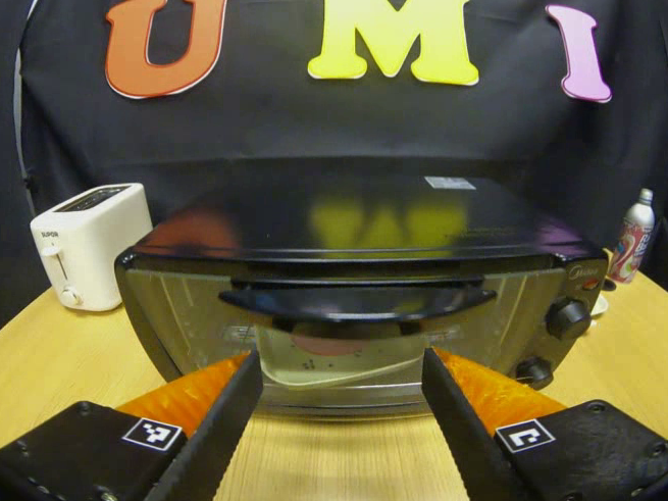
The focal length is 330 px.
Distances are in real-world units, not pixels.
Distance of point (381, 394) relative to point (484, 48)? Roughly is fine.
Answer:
I get 0.68 meters.
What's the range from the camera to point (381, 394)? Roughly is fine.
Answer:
Maybe 0.24 meters.
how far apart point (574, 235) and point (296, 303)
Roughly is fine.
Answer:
They're about 0.20 meters apart.
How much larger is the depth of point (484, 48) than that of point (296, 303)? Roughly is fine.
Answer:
I'd say 0.31 meters.
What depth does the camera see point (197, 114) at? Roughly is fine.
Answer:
0.54 meters, roughly.
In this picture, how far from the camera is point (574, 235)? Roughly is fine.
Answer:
About 0.19 meters from the camera.
